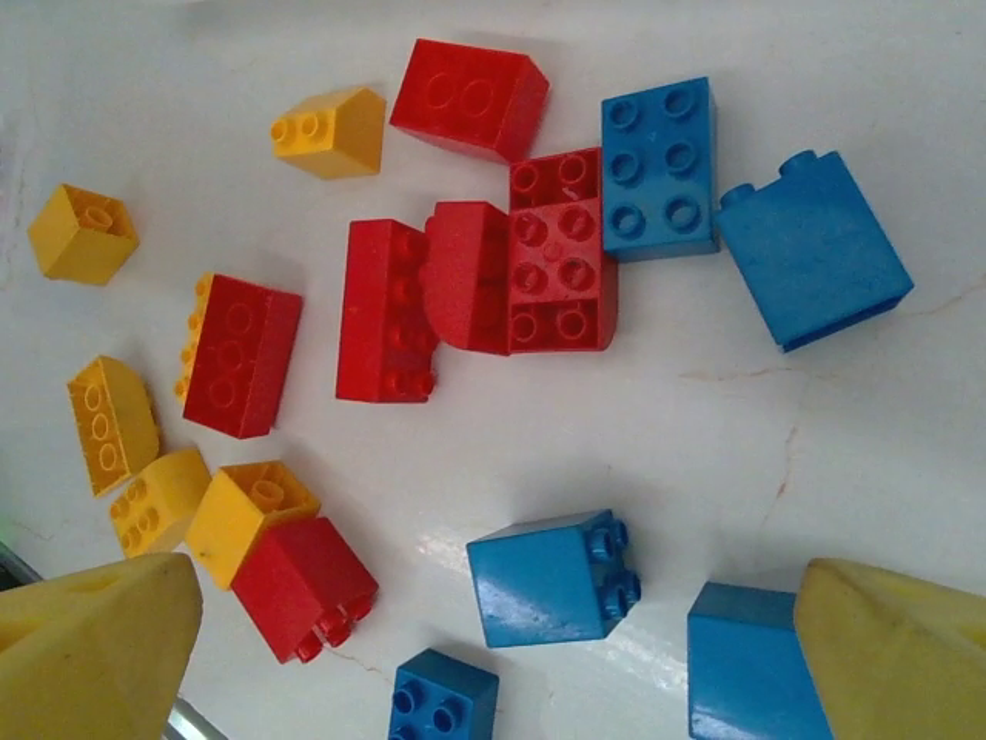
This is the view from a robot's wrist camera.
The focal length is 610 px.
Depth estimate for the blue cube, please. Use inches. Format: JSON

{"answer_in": 6.8}

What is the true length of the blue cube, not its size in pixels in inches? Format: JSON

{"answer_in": 2.0}

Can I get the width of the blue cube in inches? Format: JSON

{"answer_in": 1.3}

